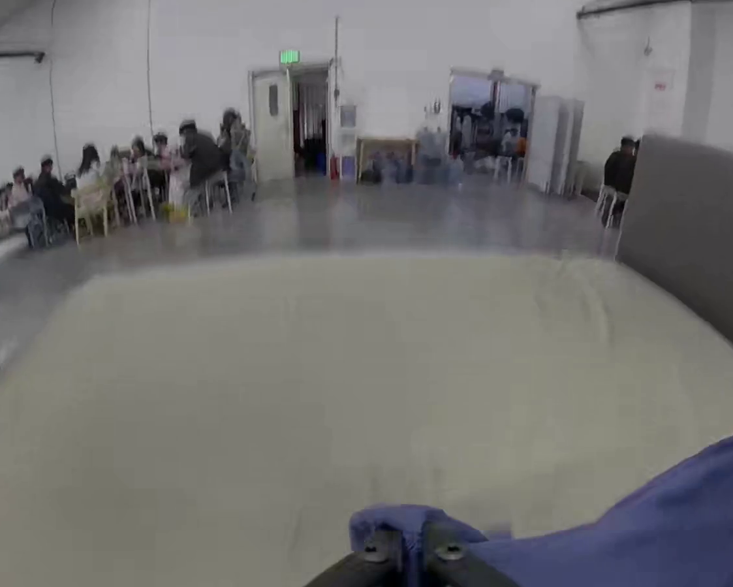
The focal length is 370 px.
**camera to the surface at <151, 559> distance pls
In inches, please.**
Approximately 12.0 in.

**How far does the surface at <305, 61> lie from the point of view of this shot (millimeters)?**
The camera is 5733 mm from the surface at <305, 61>.

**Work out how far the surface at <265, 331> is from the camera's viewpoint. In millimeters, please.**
Roughly 757 mm.

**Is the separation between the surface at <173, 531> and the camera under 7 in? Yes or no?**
no

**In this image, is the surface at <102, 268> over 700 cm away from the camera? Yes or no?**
no

